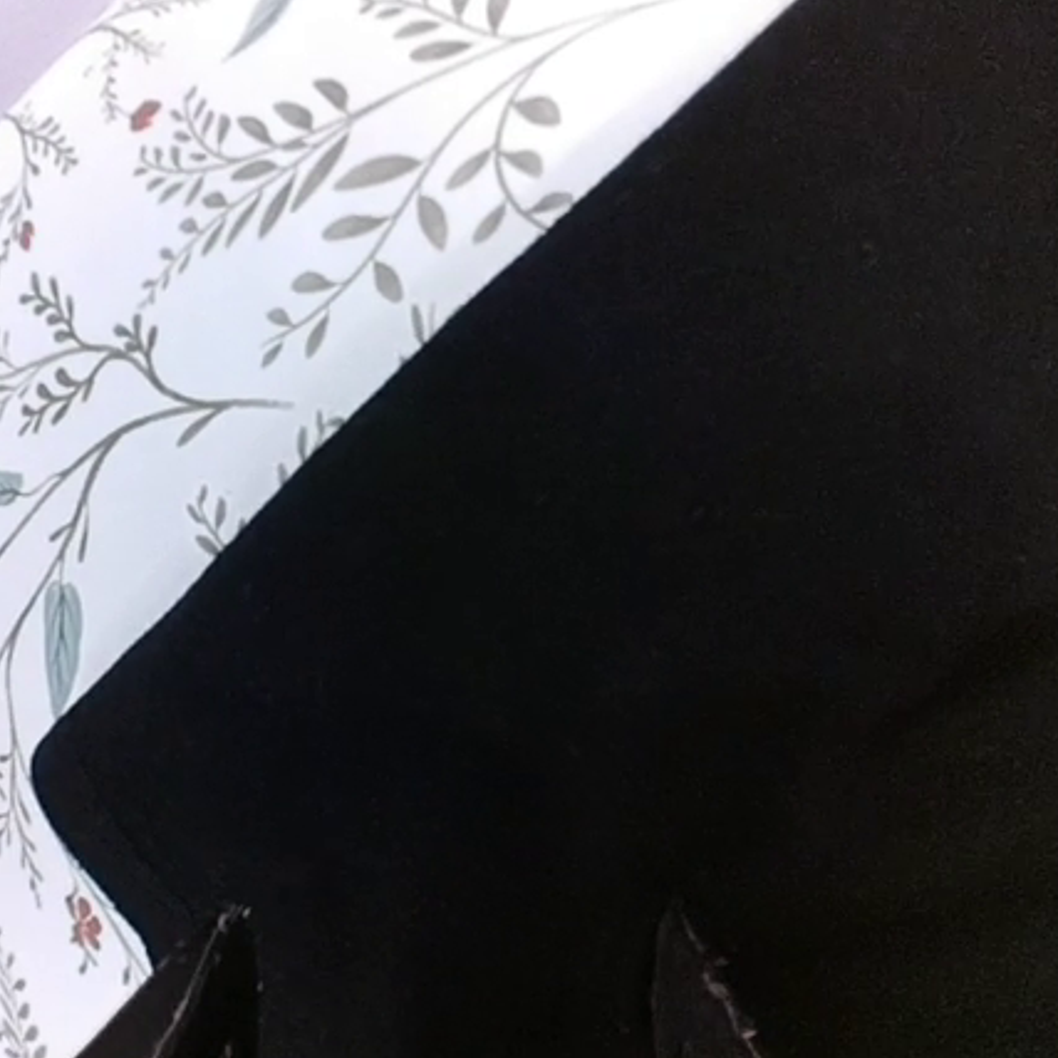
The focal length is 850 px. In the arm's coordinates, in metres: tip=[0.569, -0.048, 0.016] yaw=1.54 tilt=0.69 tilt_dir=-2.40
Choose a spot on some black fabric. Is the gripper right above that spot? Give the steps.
Black fabric: at (865, 395)
Going straight down, the gripper lands at: (503, 909)
Error right in the picture ≈ 0.045 m
Error up in the picture ≈ 0.064 m
Picture right, in the arm's axes = (cos(yaw), sin(yaw)) = (cos(1.54), sin(1.54)) = (0.031, 1.000)
Picture up, in the arm's axes = (-sin(yaw), cos(yaw)) = (-1.000, 0.031)
Move = error right × picture right + error up × picture up = 0.045 × (0.031, 1.000) + 0.064 × (-1.000, 0.031) = (-0.063, 0.047) m
Goal = tip + move = (0.569, -0.048) + (-0.063, 0.047) = (0.506, -0.001) m
Distance to move = √((-0.063)² + 0.047²) = 0.079 m
Lined up (within 0.02 m)? 0.079 ≥ 0.02, so no
